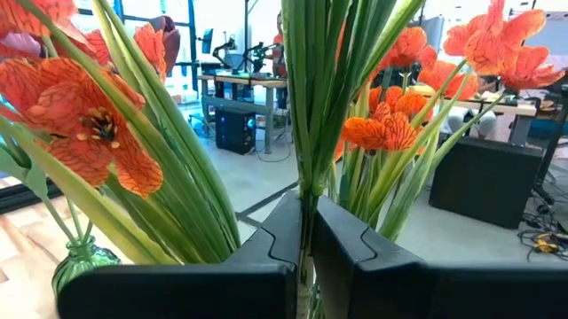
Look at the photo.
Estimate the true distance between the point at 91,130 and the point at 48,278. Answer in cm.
39.5
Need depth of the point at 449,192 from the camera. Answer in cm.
224.6
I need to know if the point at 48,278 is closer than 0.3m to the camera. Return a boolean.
false
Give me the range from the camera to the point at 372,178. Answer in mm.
134
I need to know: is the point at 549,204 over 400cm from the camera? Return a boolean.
false
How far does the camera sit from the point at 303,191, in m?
0.094
